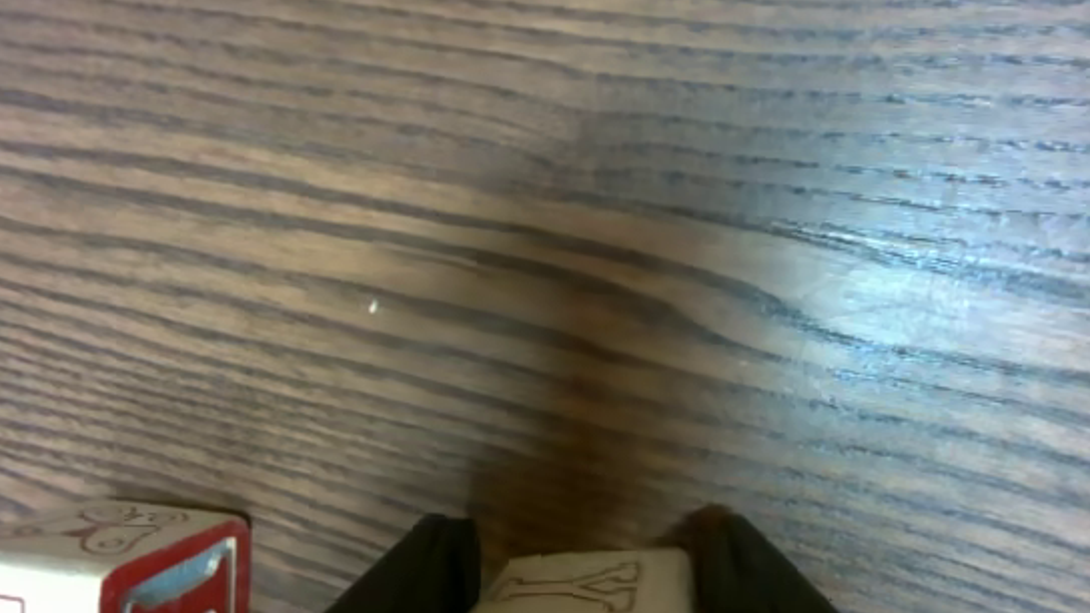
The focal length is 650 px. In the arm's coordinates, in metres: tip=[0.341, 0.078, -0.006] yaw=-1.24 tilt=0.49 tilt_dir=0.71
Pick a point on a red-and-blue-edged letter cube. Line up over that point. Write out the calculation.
Red-and-blue-edged letter cube: at (95, 601)
Spot straight below the gripper: (568, 551)
Offset right in the picture ≈ -0.058 m
Offset up in the picture ≈ -0.003 m
Picture right, in the arm's axes = (cos(yaw), sin(yaw)) = (cos(-1.24), sin(-1.24)) = (0.325, -0.946)
Picture up, in the arm's axes = (-sin(yaw), cos(yaw)) = (0.946, 0.325)
Move = offset right × picture right + offset up × picture up = -0.058 × (0.325, -0.946) + (-0.003) × (0.946, 0.325) = (-0.022, 0.054) m
New position = tip + move = (0.341, 0.078) + (-0.022, 0.054) = (0.319, 0.132) m
Length of the move = √((-0.022)² + 0.054²) = 0.058 m
Lined up before moving (within 0.02 m)? 0.058 ≥ 0.02, so no
